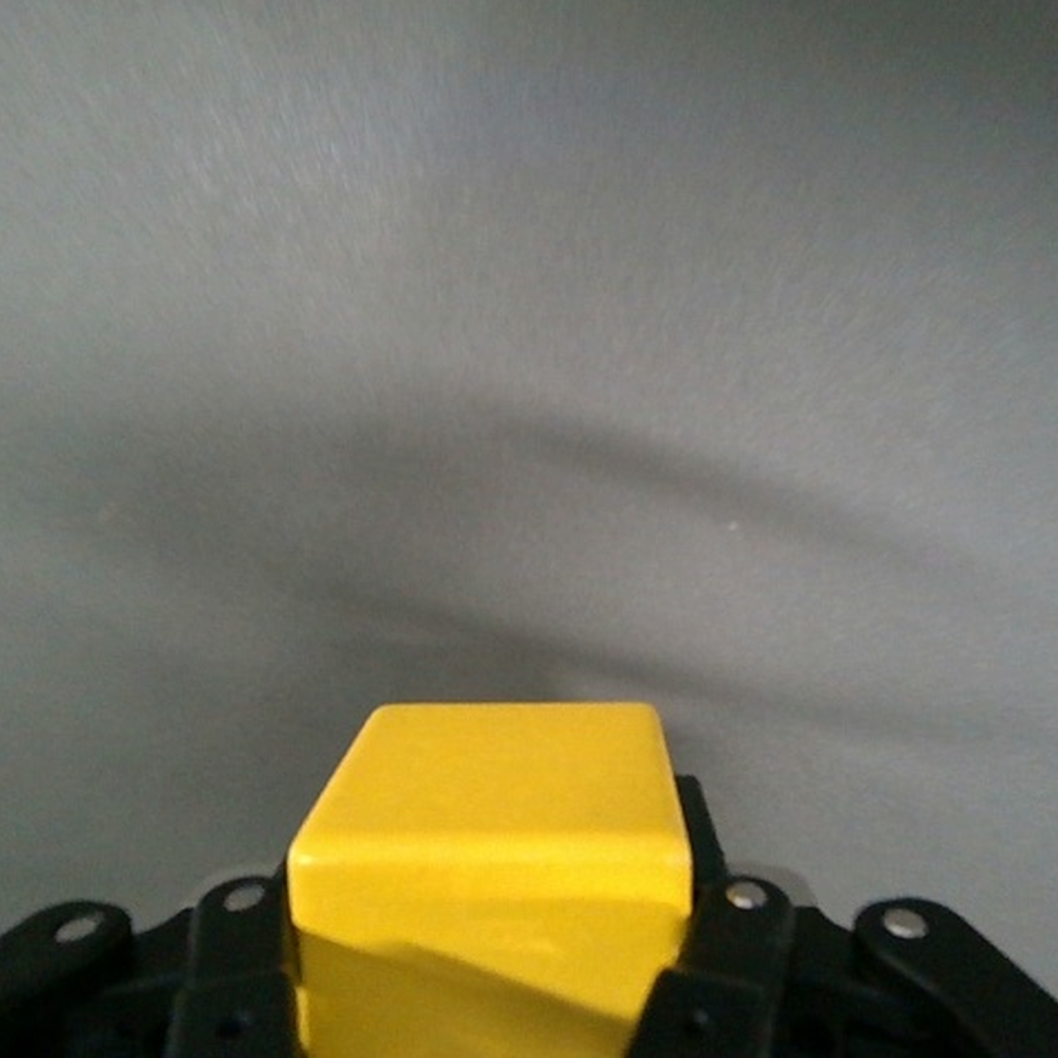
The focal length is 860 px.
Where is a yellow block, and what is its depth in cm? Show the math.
Pixel: (492, 859)
Endpoints: (290, 880), (690, 880)
Apparent size = 690 - 290 = 400 px
Physical size ≈ 5.1 cm
Depth = focal length * physical size / apparent size = 860 * 5.1 / 400 = 11.0 cm
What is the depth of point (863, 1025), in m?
0.100
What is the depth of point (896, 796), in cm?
19.3
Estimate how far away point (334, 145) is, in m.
0.178
